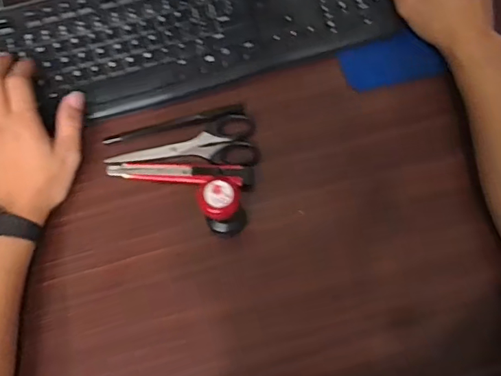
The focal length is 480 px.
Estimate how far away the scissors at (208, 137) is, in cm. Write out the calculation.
Edges: (106, 164), (243, 114)
Real span parallel to the image plane ~ 14.9 cm
Apparent span = sqrt((243 - 106)**2 + (164 - 114)**2) = 146 px
Depth = focal length * real span / apparent span = 480 * 14.9 / 146 = 49.0 cm
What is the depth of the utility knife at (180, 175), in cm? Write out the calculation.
Edges: (106, 167), (254, 178)
Real span parallel to the image plane ~ 14.9 cm
Apparent span = sqrt((254 - 106)**2 + (178 - 167)**2) = 148 px
Depth = focal length * real span / apparent span = 480 * 14.9 / 148 = 48.3 cm
